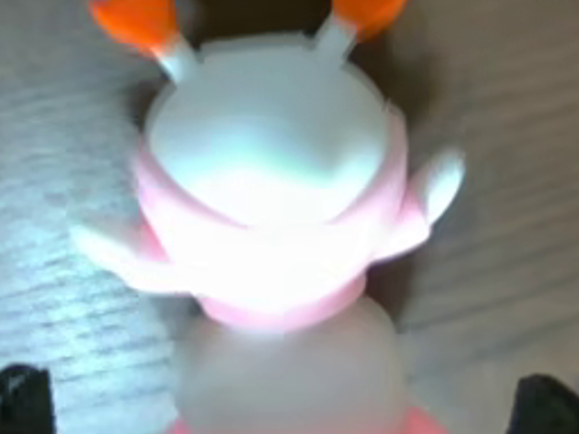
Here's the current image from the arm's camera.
Distance of point (44, 289) from the lens? A rough figure will do. Spell it out. -> Eighteen centimetres.
What's the z-distance of point (305, 62) from the camera? A rough figure will do. Spell it out. -> Thirteen centimetres.
Estimate the camera's range to point (391, 153). A rough figure will do. Spell it out. -> Thirteen centimetres.
Please tell me the depth of point (368, 323) as seen from the camera. A rough figure will do. Spell it out. -> Sixteen centimetres.
Give the depth of point (98, 326) relative to the camera. A rough figure will do. Spell it out. -> Nineteen centimetres.
How far away does point (44, 201) sit from the point where this was shot? A rough figure will do. Spell it out. -> Seventeen centimetres.
What's the spatial distance between point (305, 62) and point (44, 201)? A rough figure will do. Spell it out. -> Eight centimetres.
Tell me how far into the scene point (468, 62) sits, measured from the camera. A rough figure will do. Spell it out. -> Sixteen centimetres.
